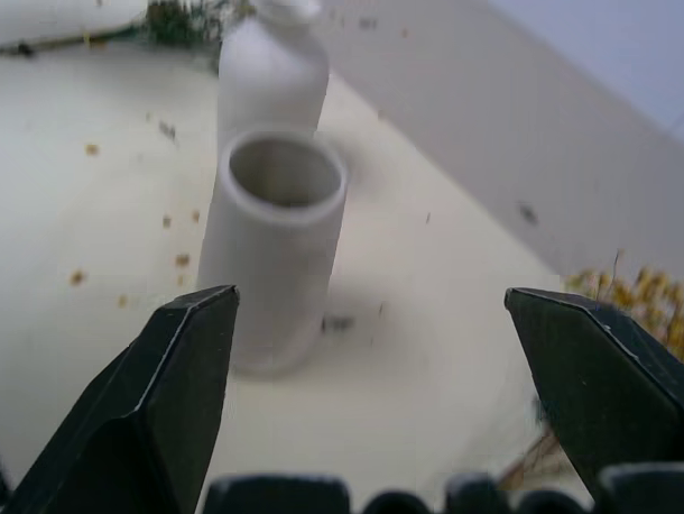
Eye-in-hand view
Input: Is the surface at column 193, row 216 or the surface at column 441, row 189 the nearer one?
Output: The surface at column 193, row 216
Input: The surface at column 219, row 334 closer than the surface at column 529, row 257? Write 1 for yes and 0 for no.
Output: 1
Input: Tell me how far it is between the surface at column 219, row 334 and the surface at column 193, row 216.
Output: 265 millimetres
Input: i need the depth for the surface at column 230, row 120
Output: 322 millimetres
Input: What's the camera's distance to the surface at column 285, row 85?
Output: 290 millimetres
Input: The surface at column 295, row 72 — depth?
Output: 288 millimetres
